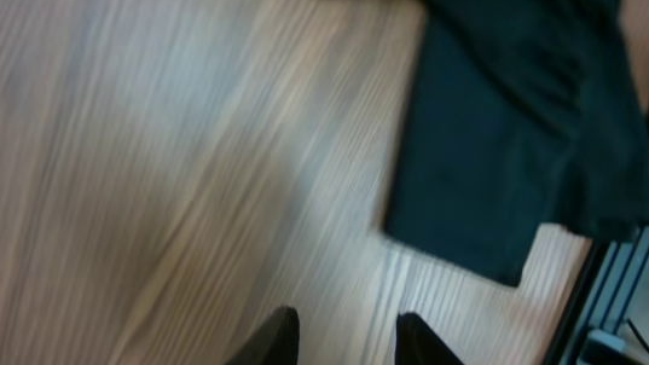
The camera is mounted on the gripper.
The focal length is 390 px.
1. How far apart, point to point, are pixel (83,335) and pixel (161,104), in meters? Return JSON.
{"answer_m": 0.169}
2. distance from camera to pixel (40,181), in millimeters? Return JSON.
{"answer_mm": 264}
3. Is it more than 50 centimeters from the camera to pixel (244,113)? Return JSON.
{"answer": false}
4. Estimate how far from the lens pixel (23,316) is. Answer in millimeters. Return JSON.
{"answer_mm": 271}
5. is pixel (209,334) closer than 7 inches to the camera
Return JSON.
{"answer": false}
